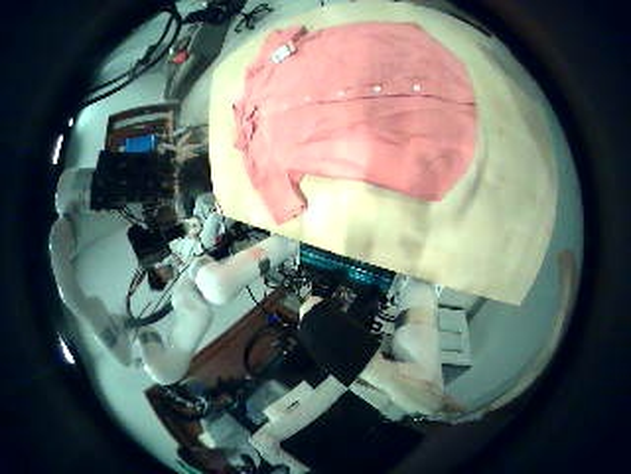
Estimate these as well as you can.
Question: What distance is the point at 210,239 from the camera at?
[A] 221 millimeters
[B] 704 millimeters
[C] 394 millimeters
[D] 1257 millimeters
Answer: [D] 1257 millimeters

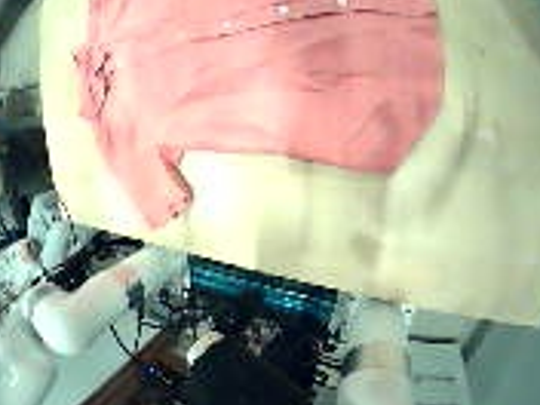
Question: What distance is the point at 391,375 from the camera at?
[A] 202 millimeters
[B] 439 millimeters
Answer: [A] 202 millimeters

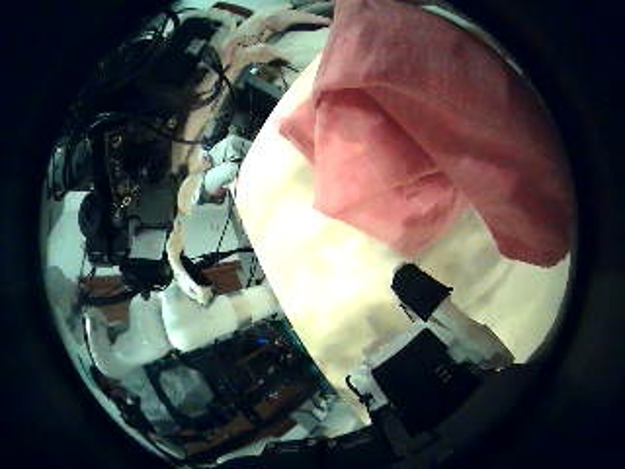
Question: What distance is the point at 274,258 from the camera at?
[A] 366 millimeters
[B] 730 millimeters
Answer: [A] 366 millimeters

